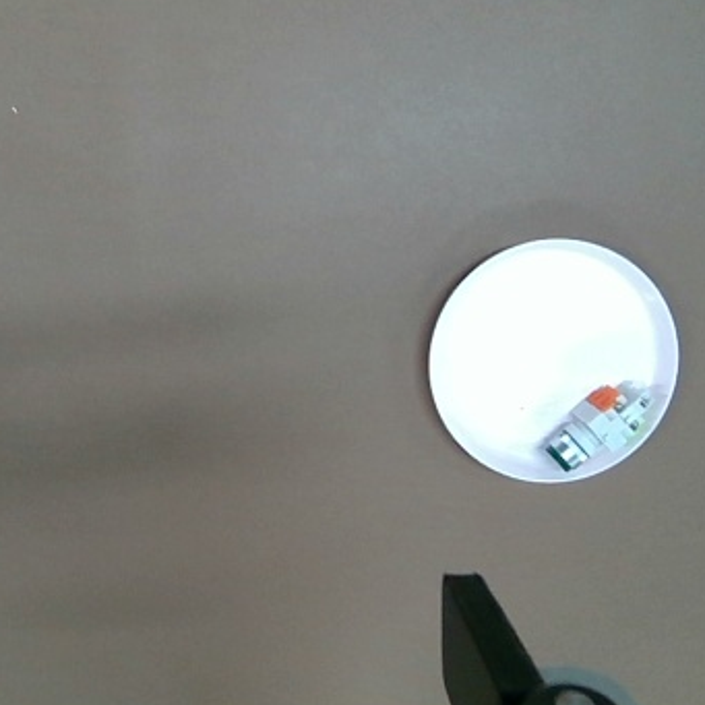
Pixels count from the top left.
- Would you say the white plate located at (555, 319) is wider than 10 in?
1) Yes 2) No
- 2
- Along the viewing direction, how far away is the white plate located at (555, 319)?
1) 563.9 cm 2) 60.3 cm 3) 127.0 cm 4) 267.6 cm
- 2
